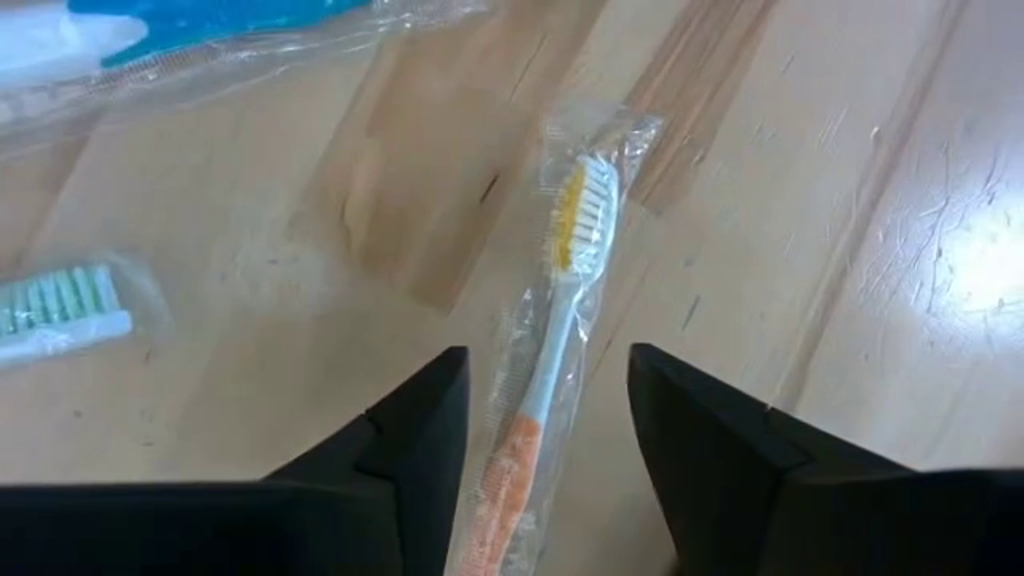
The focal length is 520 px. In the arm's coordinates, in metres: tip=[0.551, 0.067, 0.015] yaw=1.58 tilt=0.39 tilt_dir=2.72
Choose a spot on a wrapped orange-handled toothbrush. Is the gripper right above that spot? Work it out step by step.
Wrapped orange-handled toothbrush: at (551, 320)
Going straight down, the gripper lands at: (545, 361)
Error right in the image ~ 0.001 m
Error up in the image ~ 0.009 m
Image right, in the arm's axes = (cos(yaw), sin(yaw)) = (cos(1.58), sin(1.58)) = (-0.009, 1.000)
Image up, in the arm's axes = (-sin(yaw), cos(yaw)) = (-1.000, -0.009)
Move = error right * image right + error up * image up = 0.001 * (-0.009, 1.000) + 0.009 * (-1.000, -0.009) = (-0.009, 0.001) m
Target = tip + move = (0.551, 0.067) + (-0.009, 0.001) = (0.542, 0.068) m
Length of the move = sqrt((-0.009)**2 + 0.001**2) = 0.009 m
Lined up (within 0.02 m)? 0.009 < 0.02, so yes
